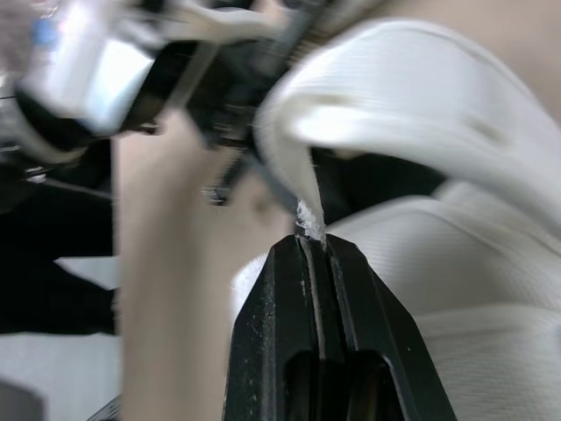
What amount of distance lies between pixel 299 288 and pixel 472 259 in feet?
0.223

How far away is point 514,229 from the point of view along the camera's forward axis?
0.101 metres

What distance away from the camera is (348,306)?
6.3 centimetres

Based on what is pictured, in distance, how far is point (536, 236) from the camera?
0.318ft

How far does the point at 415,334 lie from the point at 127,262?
0.257 meters

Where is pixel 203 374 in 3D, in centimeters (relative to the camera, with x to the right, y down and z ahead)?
(-4.2, 8.8, 18.4)

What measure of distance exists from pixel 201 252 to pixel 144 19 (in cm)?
14.4

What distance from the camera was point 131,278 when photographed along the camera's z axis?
0.260 metres

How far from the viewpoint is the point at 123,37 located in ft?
0.342

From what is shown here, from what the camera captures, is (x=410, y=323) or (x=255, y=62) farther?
(x=255, y=62)

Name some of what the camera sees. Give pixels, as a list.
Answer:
- strap (394,105)

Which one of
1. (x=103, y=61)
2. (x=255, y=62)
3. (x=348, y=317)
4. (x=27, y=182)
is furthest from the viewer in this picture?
(x=27, y=182)

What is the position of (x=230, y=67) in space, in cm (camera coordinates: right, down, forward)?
(-2.2, -6.1, 14.3)

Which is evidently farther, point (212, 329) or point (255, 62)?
point (212, 329)

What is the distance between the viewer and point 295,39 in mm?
148

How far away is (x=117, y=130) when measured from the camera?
11.2cm

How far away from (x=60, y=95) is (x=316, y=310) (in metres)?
0.106

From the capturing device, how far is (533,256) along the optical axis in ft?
0.316
